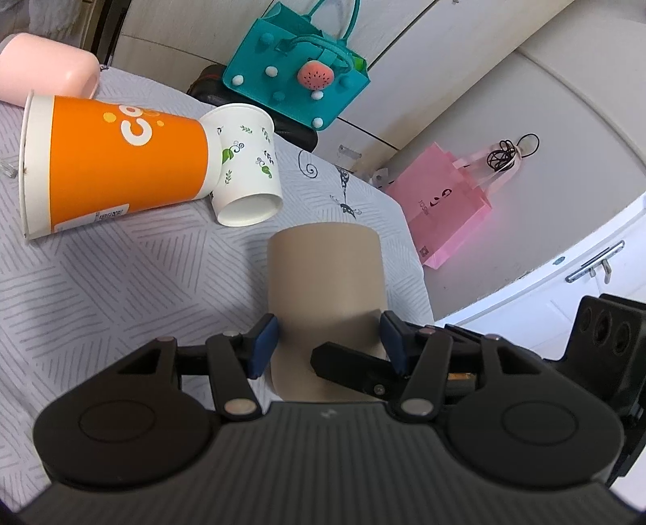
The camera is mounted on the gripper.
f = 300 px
How far back from the lens is the orange paper cup seen at x=117, y=162 in cm? It's 12.9 cm away.
Along the viewing direction, how far away is the grey patterned tablecloth seen at x=101, y=291 in cm? About 14.5 cm from the camera.
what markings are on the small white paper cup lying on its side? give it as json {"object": "white paper cup", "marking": "small green leafy print"}
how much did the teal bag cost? can't tell from the photo
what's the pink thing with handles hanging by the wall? a pink bag
Please compare the spot seen at x=325, y=279 and the teal bag seen at x=295, y=77 and say which is nearer to the camera. The spot seen at x=325, y=279, I think.
